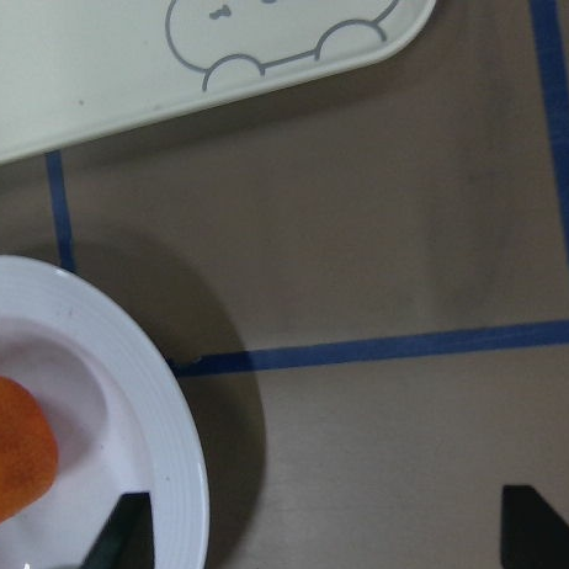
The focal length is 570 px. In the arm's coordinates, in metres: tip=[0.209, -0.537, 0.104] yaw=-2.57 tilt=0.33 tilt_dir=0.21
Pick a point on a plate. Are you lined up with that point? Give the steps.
Plate: pixel (20, 319)
Spot straight below the gripper: (377, 423)
Error right in the image ≈ -0.171 m
Error up in the image ≈ 0.049 m
Image right, in the arm's axes = (cos(yaw), sin(yaw)) = (cos(-2.57), sin(-2.57)) = (-0.841, -0.541)
Image up, in the arm's axes = (-sin(yaw), cos(yaw)) = (0.541, -0.841)
Move = error right · image right + error up · image up = -0.171 · (-0.841, -0.541) + 0.049 · (0.541, -0.841) = (0.170, 0.051) m
Target = tip + move = (0.209, -0.537) + (0.170, 0.051) = (0.379, -0.486) m
Distance to move = √(0.170² + 0.051²) = 0.177 m
Lined up (within 0.02 m)? 0.177 ≥ 0.02, so no
